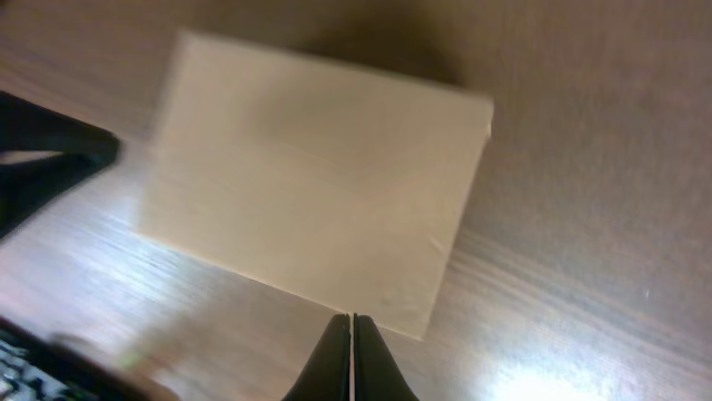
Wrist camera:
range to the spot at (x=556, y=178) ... 28.9 cm
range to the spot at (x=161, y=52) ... 36.7 cm
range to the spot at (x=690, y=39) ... 25.5 cm
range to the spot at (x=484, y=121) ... 20.2 cm
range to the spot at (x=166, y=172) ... 24.3 cm
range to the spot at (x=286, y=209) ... 22.4 cm
